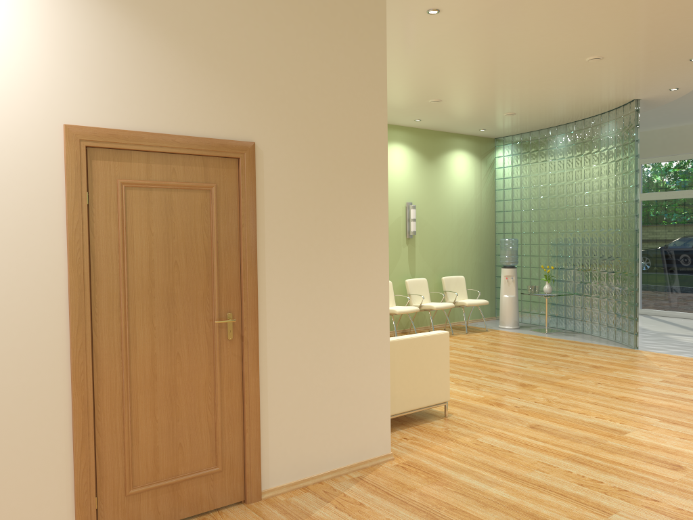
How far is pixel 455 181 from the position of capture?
10.5 m

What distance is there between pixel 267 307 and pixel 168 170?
97 centimetres

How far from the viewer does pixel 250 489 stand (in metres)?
3.53

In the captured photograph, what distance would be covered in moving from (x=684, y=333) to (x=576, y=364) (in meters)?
3.30

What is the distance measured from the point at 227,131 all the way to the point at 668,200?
33.7 feet

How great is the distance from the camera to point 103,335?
3037 mm

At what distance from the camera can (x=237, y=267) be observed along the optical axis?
3478 mm

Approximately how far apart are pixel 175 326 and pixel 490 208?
867 centimetres

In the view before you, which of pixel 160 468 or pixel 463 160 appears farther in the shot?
pixel 463 160

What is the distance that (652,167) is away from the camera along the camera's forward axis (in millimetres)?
11418

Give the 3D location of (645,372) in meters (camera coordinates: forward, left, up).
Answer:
(6.77, -3.38, -1.26)

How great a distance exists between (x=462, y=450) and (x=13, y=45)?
372cm

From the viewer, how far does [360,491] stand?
3679 mm

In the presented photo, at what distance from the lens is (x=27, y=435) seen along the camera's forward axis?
2.83 m

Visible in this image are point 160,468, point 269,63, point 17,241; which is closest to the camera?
point 17,241

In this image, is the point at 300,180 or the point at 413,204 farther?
the point at 413,204

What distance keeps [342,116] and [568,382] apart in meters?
4.07

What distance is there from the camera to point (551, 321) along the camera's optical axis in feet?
33.2

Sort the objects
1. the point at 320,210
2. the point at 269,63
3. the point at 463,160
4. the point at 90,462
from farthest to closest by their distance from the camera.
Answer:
the point at 463,160 → the point at 320,210 → the point at 269,63 → the point at 90,462

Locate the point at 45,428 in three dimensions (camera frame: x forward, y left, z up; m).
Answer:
(2.87, 1.44, -0.81)

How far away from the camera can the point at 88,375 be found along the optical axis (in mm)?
2976

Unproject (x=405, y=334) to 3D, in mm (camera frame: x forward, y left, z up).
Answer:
(9639, -940, -1190)
